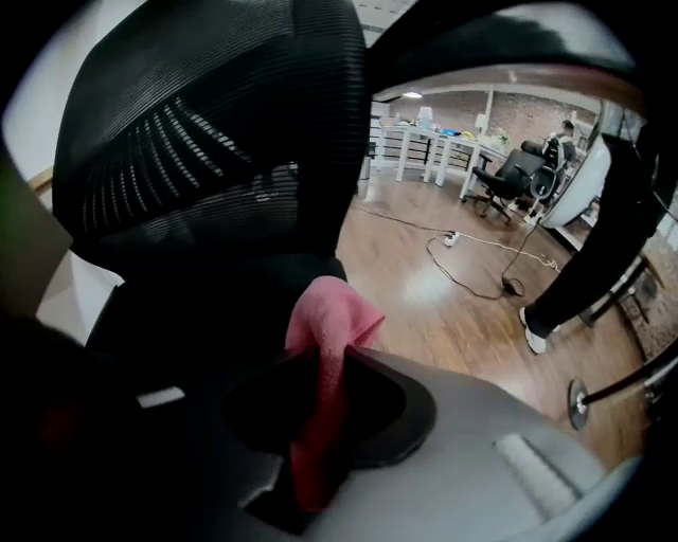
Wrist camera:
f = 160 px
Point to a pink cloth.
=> x=324, y=328
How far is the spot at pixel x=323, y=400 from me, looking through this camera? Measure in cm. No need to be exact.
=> 8 centimeters
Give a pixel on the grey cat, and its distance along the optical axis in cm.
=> I can't tell, because I don't see any grey cat.
